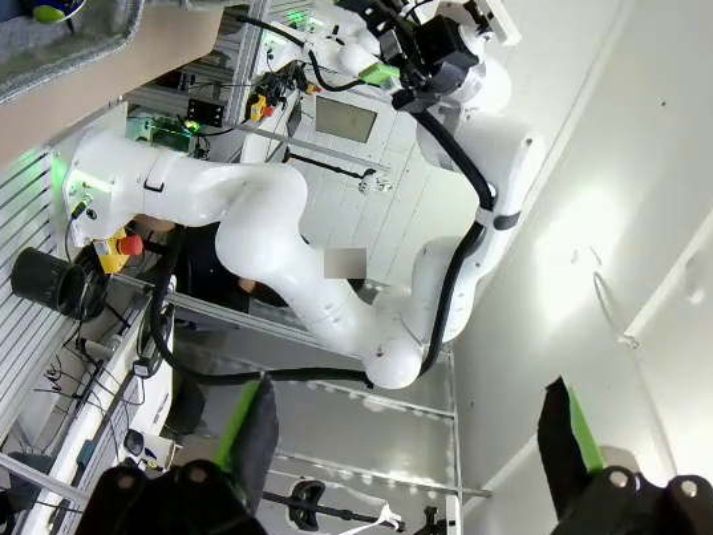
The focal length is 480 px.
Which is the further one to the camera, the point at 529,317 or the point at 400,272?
the point at 400,272

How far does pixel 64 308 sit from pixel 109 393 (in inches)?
12.46

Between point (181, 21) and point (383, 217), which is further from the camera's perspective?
point (383, 217)

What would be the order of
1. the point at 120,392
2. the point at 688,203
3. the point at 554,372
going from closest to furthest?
1. the point at 120,392
2. the point at 688,203
3. the point at 554,372

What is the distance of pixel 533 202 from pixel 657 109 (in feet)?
4.53

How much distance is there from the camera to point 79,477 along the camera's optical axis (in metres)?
0.74

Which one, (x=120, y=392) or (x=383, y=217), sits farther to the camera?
(x=383, y=217)

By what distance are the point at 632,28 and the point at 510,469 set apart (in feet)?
9.44

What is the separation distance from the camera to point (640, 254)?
2.01 meters

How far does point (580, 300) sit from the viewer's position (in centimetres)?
241.9

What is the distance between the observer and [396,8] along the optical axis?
475 millimetres

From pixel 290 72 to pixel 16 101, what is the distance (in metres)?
1.90

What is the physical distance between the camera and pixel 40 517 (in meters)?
0.61

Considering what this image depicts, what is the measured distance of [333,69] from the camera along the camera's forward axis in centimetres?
174.0

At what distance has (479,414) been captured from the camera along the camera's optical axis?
313.7 centimetres

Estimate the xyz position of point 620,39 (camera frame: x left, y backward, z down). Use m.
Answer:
(-1.745, -2.633, -1.544)

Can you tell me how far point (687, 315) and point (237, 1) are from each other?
1894 millimetres

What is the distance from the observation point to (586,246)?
2.52 m

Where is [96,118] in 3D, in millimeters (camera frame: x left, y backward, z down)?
(443, -709, -250)

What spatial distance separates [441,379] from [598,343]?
1.66 m

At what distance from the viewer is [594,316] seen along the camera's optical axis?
226.3 centimetres

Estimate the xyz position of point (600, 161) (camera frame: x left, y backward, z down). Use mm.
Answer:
(-1468, -2608, -649)

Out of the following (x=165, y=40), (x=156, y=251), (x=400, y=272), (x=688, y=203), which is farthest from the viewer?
(x=400, y=272)
